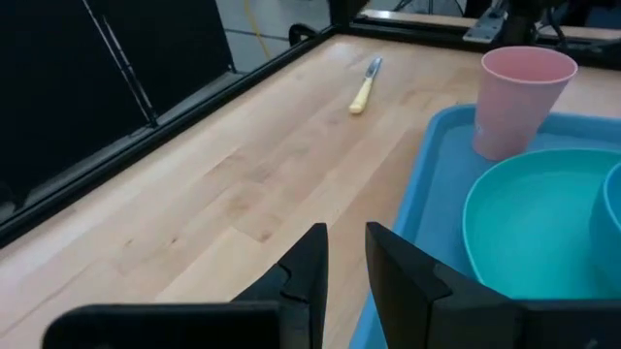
Which way must the camera pan, right or left, for the pink cup at (529, 73) to arrive at the middle of the frame?
right
Which half of a non-mirrored copy of this photo contains the pink cup at (529, 73), left or right?
right
